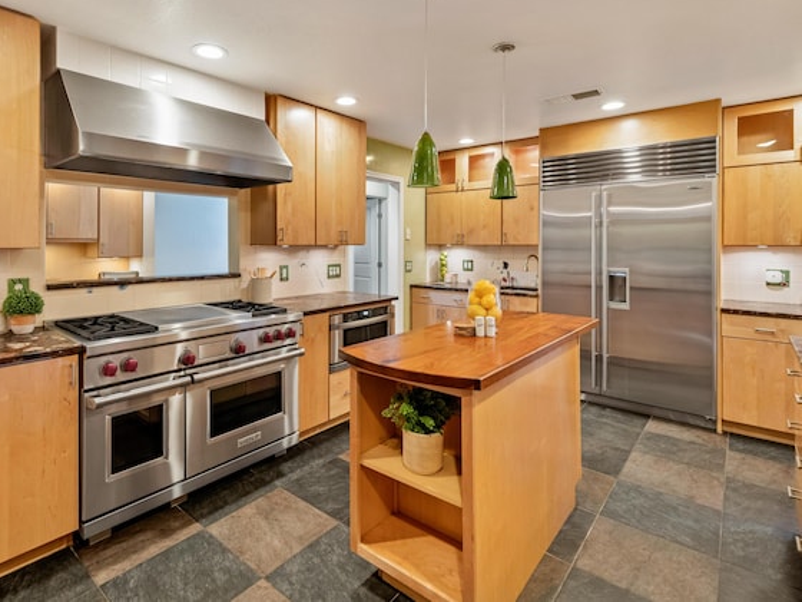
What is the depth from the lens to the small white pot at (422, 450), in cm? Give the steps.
Opposite edges: (422, 433), (422, 475)
True span across the line of sight ≈ 15.2 cm
Apparent span = 475 - 433 = 42 px
Focal length ≈ 470 px
Depth = focal length * true span / apparent span = 470 * 15.2 / 42 = 170.1 cm
